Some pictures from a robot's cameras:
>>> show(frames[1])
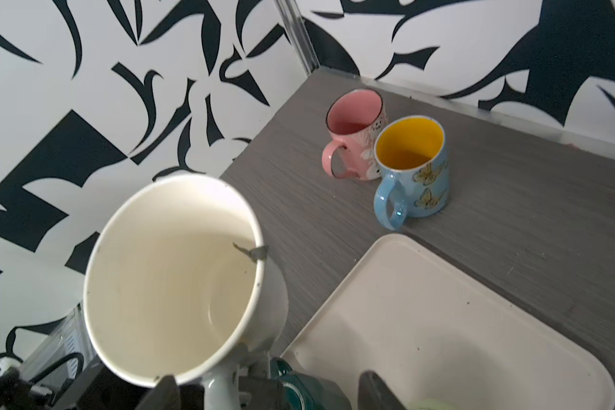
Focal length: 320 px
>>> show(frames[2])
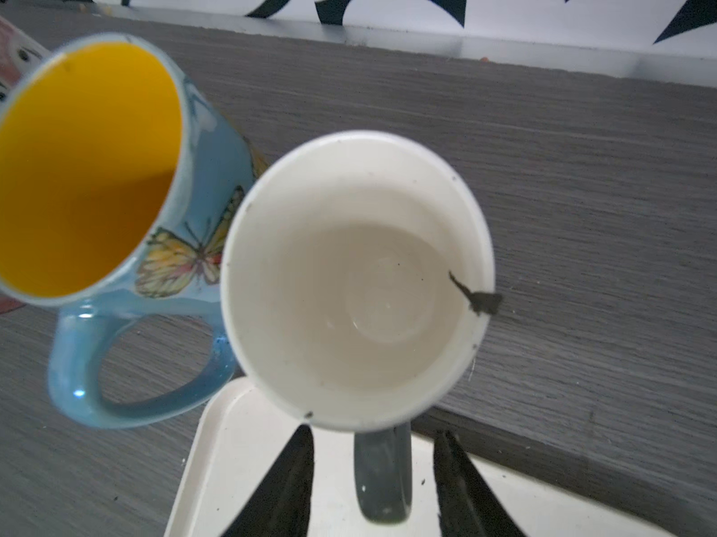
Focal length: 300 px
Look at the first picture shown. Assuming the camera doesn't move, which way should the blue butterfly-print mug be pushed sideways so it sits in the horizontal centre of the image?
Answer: left
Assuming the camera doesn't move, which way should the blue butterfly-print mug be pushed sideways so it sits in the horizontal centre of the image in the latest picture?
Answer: right
